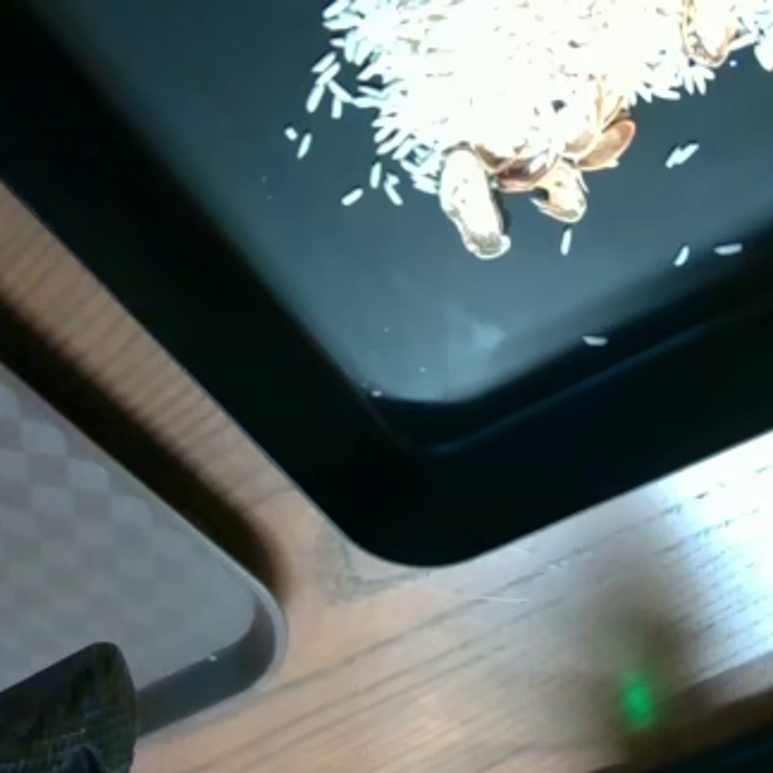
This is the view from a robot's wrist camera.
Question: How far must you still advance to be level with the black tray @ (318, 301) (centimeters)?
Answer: approx. 13.2 cm

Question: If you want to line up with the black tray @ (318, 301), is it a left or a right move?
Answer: left

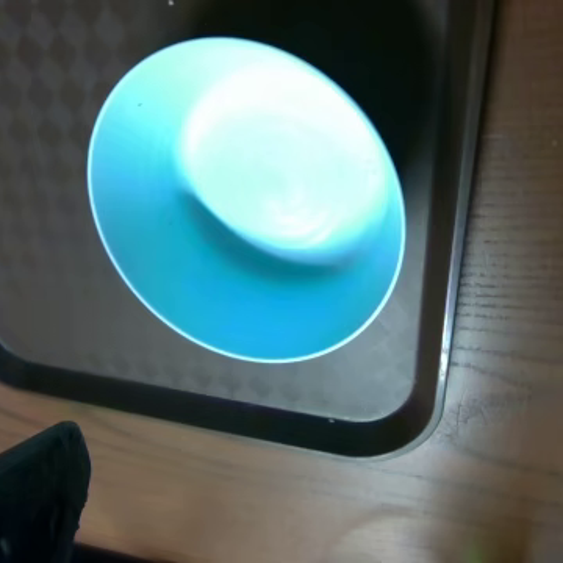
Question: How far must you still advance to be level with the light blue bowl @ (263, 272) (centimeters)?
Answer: approx. 14.1 cm

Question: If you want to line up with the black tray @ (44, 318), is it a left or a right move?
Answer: left

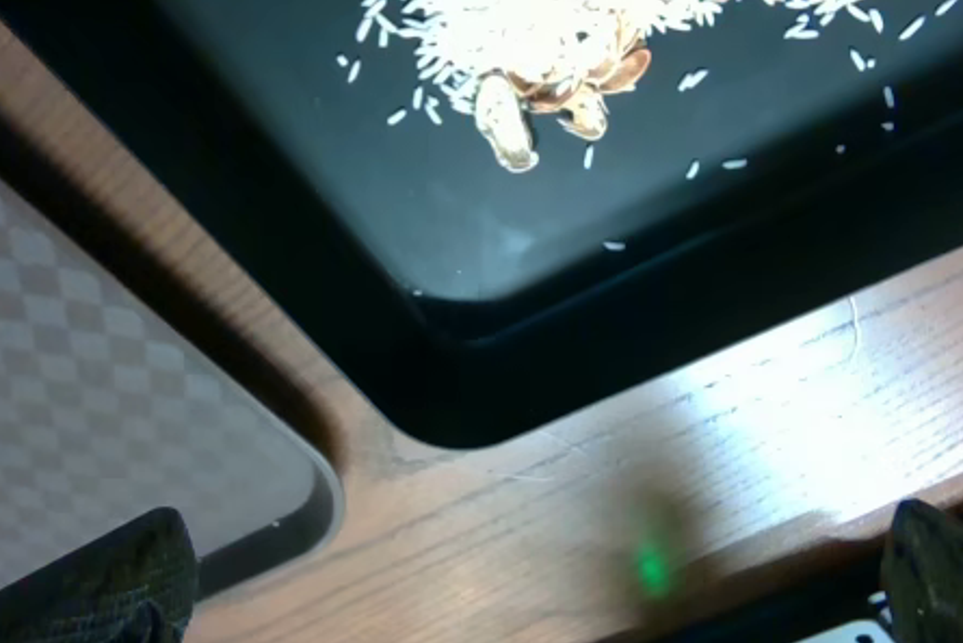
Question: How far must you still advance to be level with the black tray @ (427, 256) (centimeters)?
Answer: approx. 13.6 cm

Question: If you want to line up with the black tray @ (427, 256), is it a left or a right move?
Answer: left

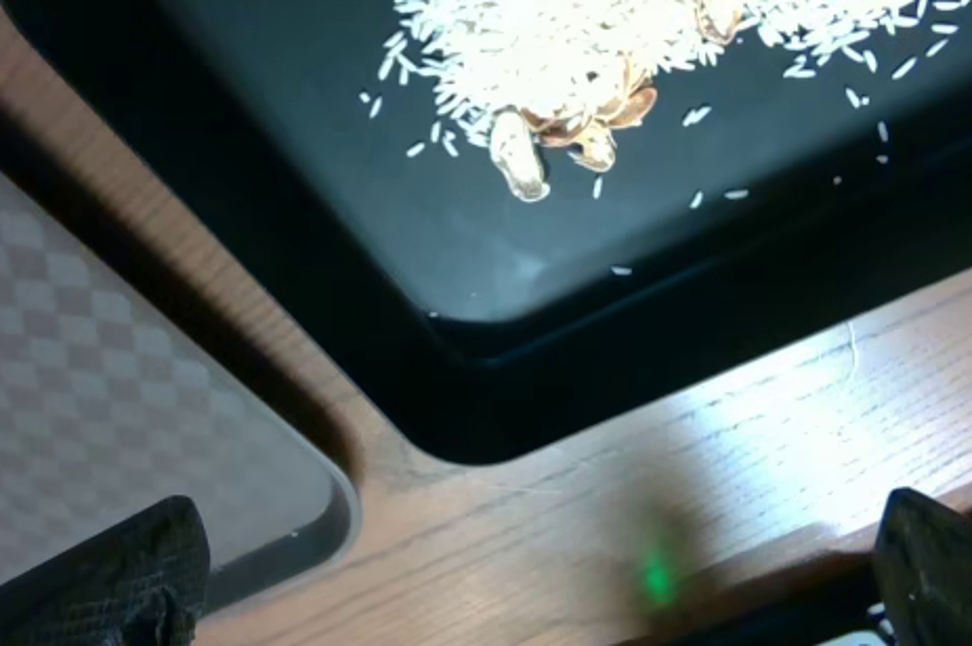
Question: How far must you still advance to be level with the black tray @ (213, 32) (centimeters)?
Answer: approx. 12.3 cm

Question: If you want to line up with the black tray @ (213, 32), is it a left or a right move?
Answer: left

